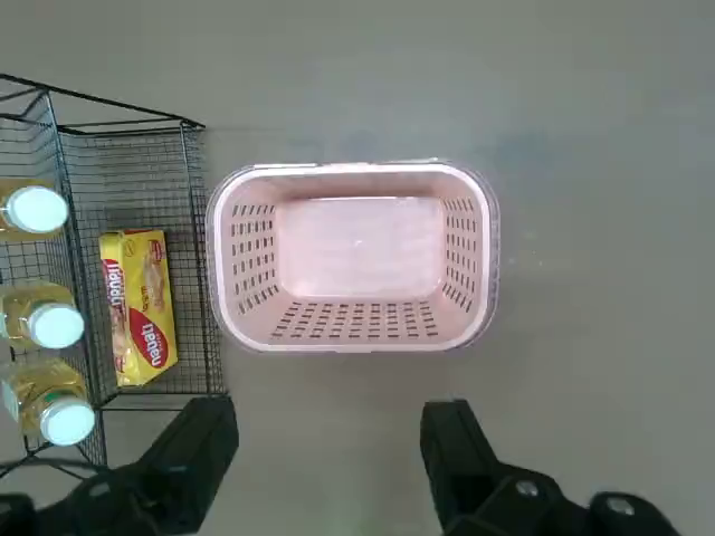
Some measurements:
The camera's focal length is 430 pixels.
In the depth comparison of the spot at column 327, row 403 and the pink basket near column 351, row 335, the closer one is the pink basket near column 351, row 335.
